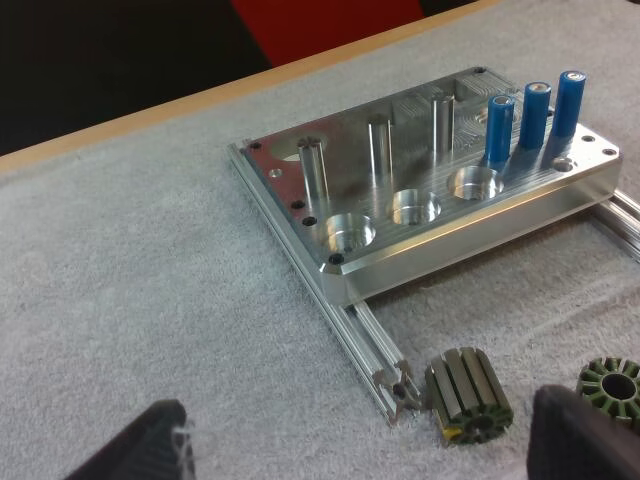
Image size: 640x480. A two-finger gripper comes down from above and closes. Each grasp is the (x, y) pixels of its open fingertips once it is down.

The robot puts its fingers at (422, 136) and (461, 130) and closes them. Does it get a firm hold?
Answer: Yes

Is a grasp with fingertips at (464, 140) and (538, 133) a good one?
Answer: No

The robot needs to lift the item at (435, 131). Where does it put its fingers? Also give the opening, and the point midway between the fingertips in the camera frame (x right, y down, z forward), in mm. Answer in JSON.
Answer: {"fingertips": [[417, 133], [466, 131]], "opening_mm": 37, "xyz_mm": [84, -92, 474]}

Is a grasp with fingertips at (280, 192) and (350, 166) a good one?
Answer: Yes

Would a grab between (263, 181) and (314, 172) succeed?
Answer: No

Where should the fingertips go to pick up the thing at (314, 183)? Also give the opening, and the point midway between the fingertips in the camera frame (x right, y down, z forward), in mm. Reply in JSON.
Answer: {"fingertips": [[289, 182], [340, 174]], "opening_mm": 39, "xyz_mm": [-13, -53, 447]}

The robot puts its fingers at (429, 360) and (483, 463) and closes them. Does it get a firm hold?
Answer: Yes

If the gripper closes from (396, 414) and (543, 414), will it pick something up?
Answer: Yes

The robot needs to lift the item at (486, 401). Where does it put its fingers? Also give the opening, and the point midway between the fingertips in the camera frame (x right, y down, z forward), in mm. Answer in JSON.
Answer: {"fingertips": [[413, 416], [511, 395]], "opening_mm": 59, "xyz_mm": [77, 91, 361]}

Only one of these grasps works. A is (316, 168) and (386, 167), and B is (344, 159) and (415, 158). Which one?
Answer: B

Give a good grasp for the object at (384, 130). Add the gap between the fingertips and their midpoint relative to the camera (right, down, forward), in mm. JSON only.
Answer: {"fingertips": [[355, 157], [404, 153]], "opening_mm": 37, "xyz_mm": [36, -72, 460]}

